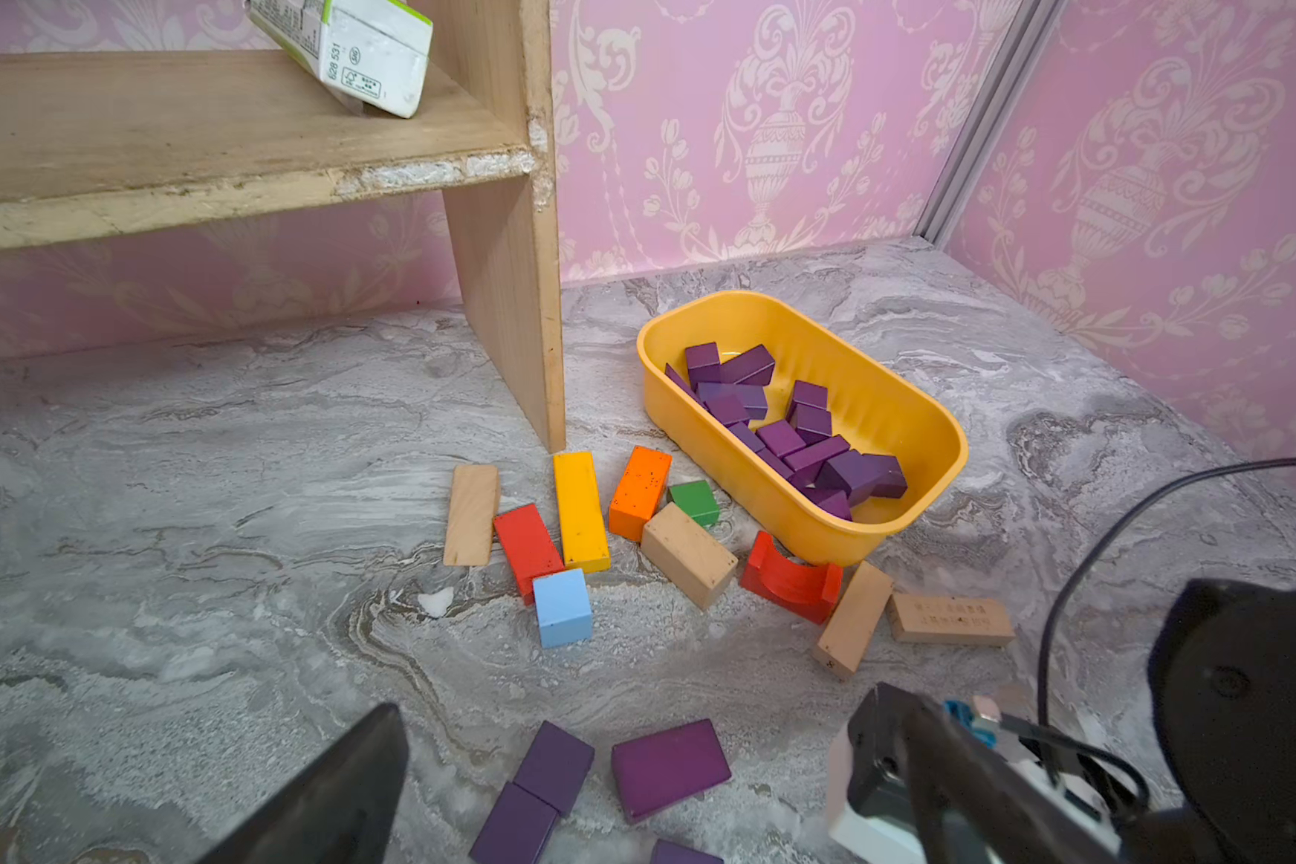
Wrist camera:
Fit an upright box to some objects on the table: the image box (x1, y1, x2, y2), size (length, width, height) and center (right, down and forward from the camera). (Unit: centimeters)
- light blue block: [534, 568, 592, 648], [3.1, 2.9, 3.0], [-5.1, 10.2, 30.1] cm
- natural wooden block: [641, 502, 738, 610], [6.1, 3.1, 3.0], [2.6, 8.1, 33.2] cm
- natural wooden block: [888, 588, 1015, 646], [7.8, 2.6, 1.5], [19.6, 11.8, 32.6] cm
- natural wooden block: [443, 465, 499, 566], [5.8, 3.0, 2.4], [-12.0, 5.4, 34.4] cm
- orange block: [609, 446, 673, 542], [5.8, 3.0, 3.0], [-0.5, 4.5, 36.4] cm

